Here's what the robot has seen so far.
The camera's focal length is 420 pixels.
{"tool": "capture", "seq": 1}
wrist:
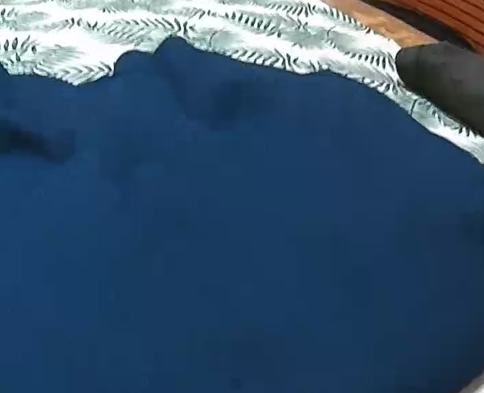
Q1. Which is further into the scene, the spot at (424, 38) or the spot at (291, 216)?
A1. The spot at (424, 38) lies farther out.

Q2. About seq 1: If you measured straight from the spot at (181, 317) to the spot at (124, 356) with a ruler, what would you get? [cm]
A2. About 2.6 centimetres, straight-line.

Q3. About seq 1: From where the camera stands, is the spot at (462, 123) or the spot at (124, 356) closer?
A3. The spot at (124, 356), it seems.

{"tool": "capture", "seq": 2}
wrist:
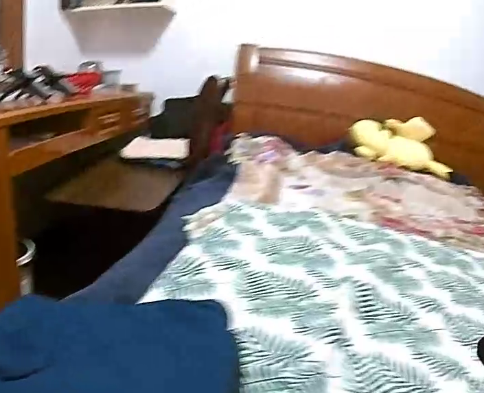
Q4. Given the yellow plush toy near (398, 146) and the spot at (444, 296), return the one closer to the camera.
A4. Should be the spot at (444, 296).

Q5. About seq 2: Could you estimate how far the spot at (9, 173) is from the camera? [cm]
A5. 99.1 centimetres or so.

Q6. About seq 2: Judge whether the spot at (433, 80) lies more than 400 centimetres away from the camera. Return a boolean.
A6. false

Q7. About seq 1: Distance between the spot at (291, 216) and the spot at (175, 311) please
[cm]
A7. The distance is about 7.8 centimetres.

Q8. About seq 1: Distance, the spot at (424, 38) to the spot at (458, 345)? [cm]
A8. Roughly 65.2 centimetres.

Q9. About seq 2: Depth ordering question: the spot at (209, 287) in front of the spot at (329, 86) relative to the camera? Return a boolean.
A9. true

